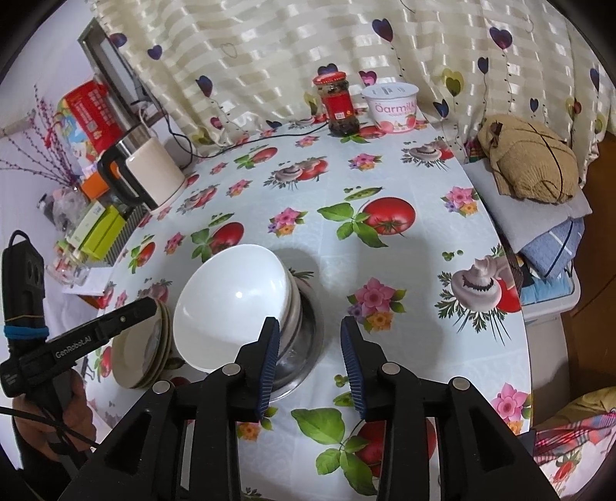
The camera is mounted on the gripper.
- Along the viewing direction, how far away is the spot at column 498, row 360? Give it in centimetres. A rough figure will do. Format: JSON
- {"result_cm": 15}
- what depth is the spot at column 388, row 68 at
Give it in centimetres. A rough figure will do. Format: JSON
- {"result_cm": 40}
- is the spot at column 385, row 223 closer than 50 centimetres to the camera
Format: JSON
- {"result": true}
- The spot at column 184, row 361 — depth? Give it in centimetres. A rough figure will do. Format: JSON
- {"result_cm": 26}
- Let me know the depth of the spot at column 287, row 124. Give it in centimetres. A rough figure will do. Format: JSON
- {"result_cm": 57}
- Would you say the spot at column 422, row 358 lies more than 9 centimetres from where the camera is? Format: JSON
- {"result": true}
